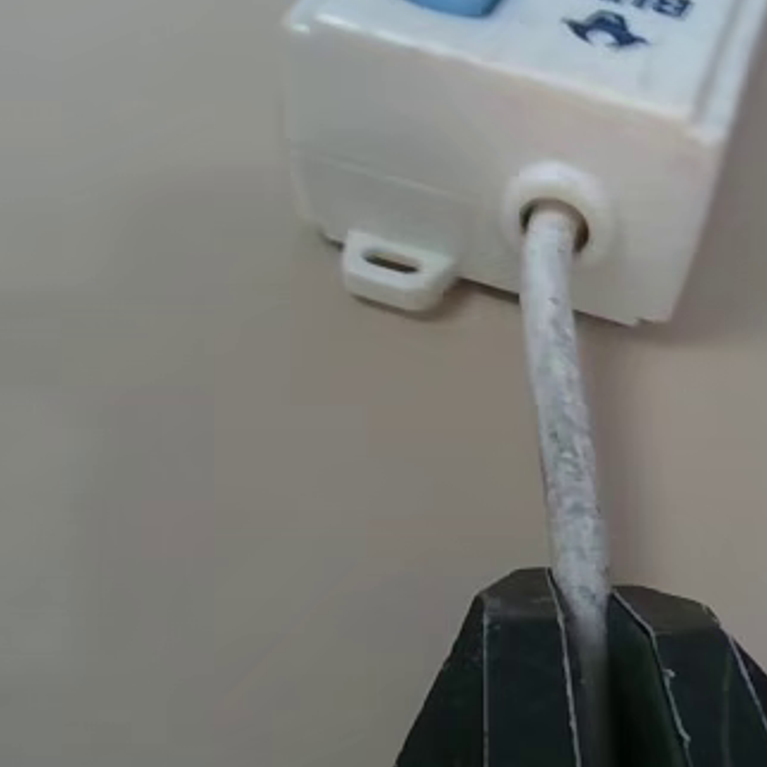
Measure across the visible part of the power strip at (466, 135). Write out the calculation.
Actual size ≈ 6.3 cm
Edges: (289, 135), (730, 135)
Size in the image = 730 - 289 = 441 px
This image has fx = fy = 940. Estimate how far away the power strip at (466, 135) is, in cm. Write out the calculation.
Distance from the camera = focal length · actual size / size in the image = 940 · 6.3 / 441 = 13.4 cm
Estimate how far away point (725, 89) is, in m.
0.131
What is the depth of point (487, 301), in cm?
15.0
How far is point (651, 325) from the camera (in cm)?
15.1
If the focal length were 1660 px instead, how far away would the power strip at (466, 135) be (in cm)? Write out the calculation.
Distance from the camera = focal length · actual size / size in the image = 1660 · 6.3 / 441 = 23.7 cm
